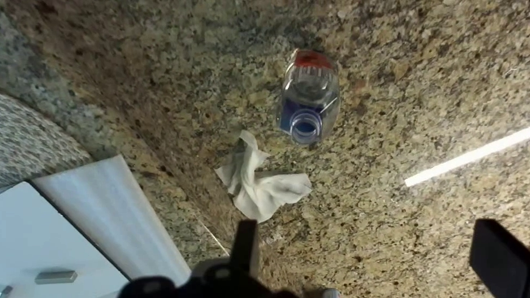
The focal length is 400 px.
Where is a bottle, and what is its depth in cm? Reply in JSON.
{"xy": [313, 92], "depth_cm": 43.7}
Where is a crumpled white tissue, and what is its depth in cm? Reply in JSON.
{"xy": [262, 187], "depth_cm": 60.5}
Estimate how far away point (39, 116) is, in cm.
44.0
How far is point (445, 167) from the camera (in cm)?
58.8
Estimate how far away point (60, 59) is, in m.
0.42
